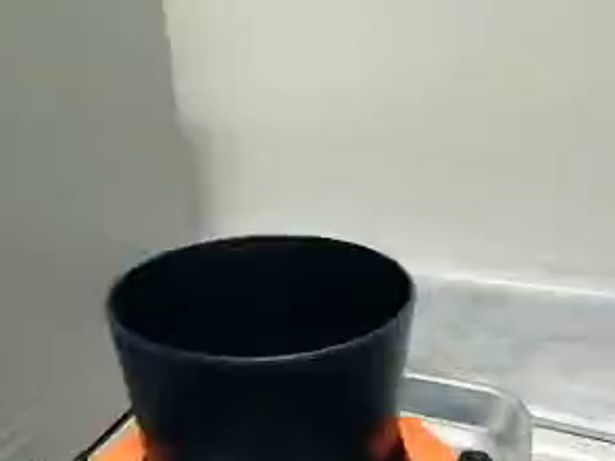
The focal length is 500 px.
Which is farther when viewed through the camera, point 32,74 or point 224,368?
point 32,74

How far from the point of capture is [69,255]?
0.818 feet

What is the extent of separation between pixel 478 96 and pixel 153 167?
204 millimetres

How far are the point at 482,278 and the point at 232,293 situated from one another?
23.7cm

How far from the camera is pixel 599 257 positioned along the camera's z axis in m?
0.336

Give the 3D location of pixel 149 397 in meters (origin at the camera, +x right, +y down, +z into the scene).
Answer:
(-0.036, 0.037, 0.105)

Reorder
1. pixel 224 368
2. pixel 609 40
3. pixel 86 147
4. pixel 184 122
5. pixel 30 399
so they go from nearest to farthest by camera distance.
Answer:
1. pixel 224 368
2. pixel 30 399
3. pixel 86 147
4. pixel 609 40
5. pixel 184 122

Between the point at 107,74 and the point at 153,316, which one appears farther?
the point at 107,74

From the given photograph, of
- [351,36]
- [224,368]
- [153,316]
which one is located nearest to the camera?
[224,368]

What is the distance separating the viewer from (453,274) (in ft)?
1.155

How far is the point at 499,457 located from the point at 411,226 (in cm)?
16.8

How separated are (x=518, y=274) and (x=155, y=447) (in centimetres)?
29.3

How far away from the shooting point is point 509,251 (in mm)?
354

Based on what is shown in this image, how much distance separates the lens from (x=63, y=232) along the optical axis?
0.246 meters

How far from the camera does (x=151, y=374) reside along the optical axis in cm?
10.1

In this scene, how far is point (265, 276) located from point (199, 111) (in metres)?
0.280

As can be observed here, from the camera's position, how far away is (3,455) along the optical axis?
0.213 m

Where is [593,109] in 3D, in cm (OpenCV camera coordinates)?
(16.3, -6.6, 31.9)

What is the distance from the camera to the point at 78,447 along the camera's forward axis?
10.15 inches

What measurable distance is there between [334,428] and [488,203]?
0.279 meters

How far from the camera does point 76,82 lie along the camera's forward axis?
10.00 inches

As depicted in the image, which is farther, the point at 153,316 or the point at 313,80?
the point at 313,80

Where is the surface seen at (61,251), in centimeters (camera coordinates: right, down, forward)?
(-12.3, 1.0, 24.4)
